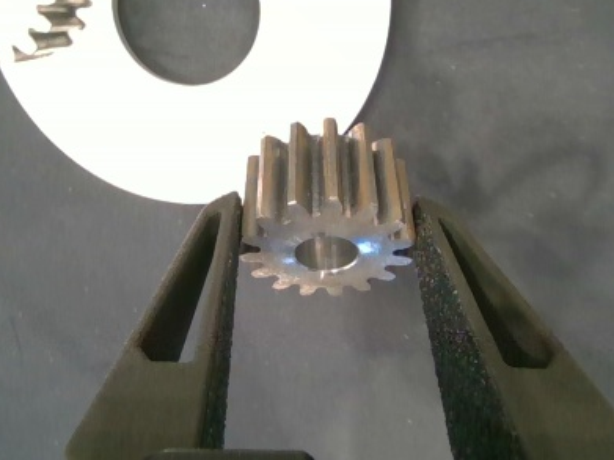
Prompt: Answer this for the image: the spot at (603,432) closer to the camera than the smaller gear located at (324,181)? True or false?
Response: true

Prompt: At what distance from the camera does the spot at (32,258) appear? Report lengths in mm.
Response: 208 mm

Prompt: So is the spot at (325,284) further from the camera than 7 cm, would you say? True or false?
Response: true

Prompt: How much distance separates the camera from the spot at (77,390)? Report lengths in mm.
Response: 234 mm

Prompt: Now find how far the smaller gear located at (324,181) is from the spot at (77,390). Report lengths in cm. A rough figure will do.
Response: 19 cm

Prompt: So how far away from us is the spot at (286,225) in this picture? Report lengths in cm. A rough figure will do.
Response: 11 cm

